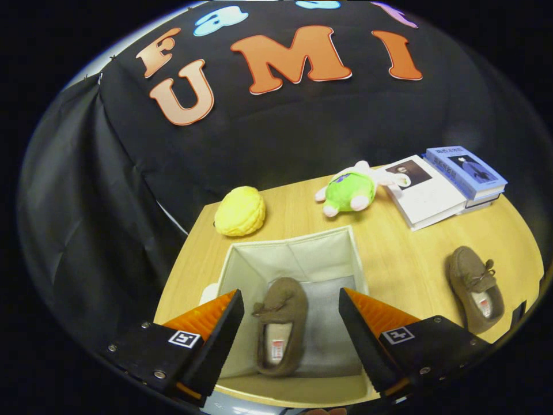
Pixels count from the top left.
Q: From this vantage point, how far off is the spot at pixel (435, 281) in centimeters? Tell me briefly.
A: Approximately 23.3cm.
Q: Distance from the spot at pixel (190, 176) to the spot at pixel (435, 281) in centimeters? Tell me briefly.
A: About 92.8cm apart.
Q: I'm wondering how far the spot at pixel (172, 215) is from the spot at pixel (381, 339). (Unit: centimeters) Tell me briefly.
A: Just about 108.2cm.
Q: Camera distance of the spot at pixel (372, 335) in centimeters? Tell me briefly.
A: That's 6.6cm.
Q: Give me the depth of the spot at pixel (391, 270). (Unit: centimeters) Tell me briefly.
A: 30.3cm from the camera.
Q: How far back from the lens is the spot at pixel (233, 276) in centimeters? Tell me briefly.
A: 25.7cm, roughly.
